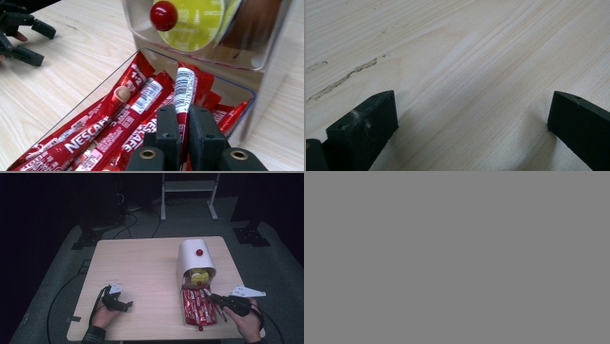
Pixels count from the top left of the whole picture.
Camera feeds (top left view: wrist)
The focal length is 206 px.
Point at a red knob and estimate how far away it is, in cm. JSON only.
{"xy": [163, 15], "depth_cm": 11.9}
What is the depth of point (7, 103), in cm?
29.8
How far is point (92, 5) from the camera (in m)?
0.519
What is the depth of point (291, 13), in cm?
10.5
